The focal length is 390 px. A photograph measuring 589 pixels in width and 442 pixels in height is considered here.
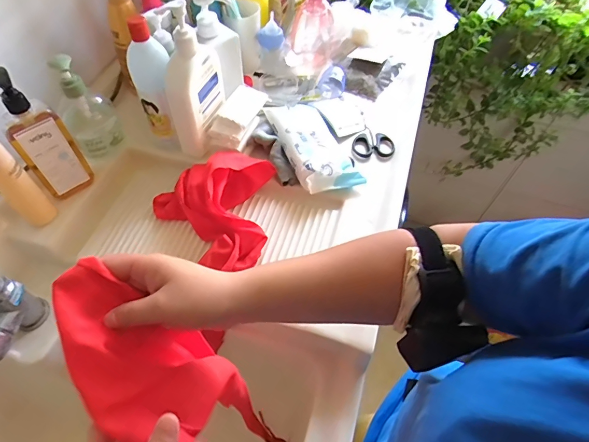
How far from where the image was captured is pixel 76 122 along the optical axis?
596 mm

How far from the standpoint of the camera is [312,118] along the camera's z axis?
2.222ft

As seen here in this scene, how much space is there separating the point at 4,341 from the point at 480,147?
114.6 centimetres

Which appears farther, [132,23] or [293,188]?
[293,188]

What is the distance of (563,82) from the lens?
107.1 centimetres

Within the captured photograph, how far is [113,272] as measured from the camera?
0.295m

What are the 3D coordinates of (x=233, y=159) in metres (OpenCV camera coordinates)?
(-0.094, -0.094, 0.581)

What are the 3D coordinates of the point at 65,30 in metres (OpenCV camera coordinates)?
(-0.383, -0.318, 0.622)

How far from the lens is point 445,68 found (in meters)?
0.992

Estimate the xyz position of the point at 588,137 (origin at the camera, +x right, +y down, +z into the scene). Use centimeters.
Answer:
(85.3, -24.5, 120.0)

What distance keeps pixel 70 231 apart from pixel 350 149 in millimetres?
464

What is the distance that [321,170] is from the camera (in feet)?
1.945

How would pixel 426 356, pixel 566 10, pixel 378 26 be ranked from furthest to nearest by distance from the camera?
1. pixel 566 10
2. pixel 378 26
3. pixel 426 356

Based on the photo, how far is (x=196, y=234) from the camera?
0.573 m

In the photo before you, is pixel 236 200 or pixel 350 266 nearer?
pixel 350 266

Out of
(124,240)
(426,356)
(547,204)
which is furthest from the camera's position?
(547,204)

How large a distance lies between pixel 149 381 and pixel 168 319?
58 mm

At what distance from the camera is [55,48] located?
0.600m

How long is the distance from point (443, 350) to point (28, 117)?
554mm

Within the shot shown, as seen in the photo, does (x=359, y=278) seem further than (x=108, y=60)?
No

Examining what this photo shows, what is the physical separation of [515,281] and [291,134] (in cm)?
42.2

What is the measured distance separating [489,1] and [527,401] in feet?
3.426

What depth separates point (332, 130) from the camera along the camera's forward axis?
685mm
